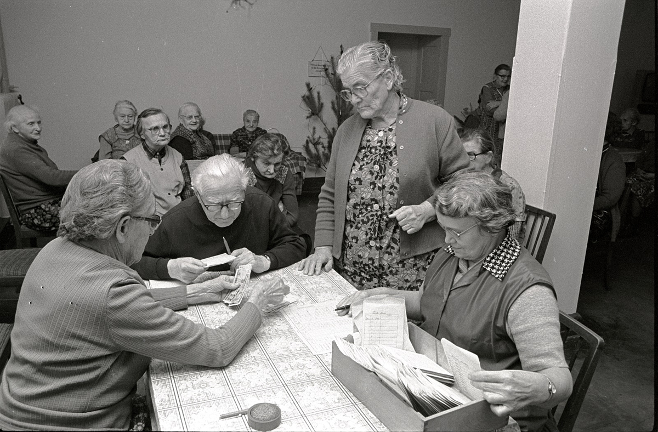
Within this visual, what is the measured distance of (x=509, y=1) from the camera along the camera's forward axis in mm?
9898

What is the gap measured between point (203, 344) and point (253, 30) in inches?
288

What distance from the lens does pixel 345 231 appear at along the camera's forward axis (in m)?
2.82

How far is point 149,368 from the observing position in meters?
1.80

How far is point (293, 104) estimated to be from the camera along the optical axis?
28.8ft

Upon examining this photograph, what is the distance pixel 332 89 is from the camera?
29.4ft

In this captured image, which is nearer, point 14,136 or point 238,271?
point 238,271

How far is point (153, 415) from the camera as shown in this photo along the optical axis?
173cm

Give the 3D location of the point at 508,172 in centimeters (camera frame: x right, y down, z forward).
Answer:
(128, -31, 371)

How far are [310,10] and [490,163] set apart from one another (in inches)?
227

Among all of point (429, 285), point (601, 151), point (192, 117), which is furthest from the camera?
point (192, 117)

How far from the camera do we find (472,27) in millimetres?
9750

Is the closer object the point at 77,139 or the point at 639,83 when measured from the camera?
the point at 77,139

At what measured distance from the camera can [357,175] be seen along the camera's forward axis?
2713 mm

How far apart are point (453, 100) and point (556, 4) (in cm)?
678

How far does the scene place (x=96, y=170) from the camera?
164 cm

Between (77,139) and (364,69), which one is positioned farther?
(77,139)

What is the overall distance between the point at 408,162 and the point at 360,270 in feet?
2.07

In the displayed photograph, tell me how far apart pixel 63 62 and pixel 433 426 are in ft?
25.3

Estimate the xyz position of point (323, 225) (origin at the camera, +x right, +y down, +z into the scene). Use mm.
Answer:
(-32, 51, 2920)

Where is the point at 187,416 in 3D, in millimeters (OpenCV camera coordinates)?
(-417, 593, 1541)

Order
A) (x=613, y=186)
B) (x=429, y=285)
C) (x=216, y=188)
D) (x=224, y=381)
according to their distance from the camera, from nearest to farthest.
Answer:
(x=224, y=381), (x=429, y=285), (x=216, y=188), (x=613, y=186)

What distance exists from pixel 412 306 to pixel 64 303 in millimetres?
1315
